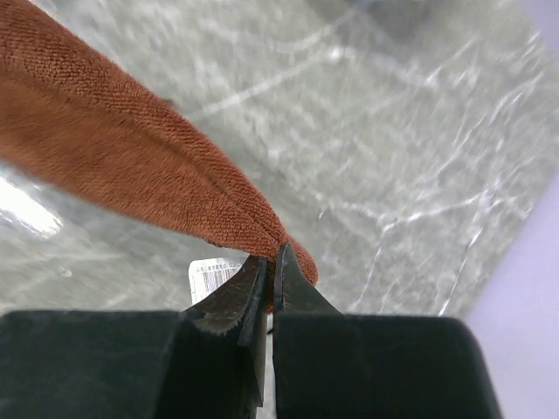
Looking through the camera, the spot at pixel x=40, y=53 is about 17.7cm away.
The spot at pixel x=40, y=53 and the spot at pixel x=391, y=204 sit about 36.8cm from each other.
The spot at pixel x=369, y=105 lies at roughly 41.2cm from the camera.
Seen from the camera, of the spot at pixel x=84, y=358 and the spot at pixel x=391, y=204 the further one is the spot at pixel x=391, y=204.
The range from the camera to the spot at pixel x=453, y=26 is 44.9cm.
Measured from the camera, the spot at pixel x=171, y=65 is 34.0cm away.
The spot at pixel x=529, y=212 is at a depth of 50.4cm.
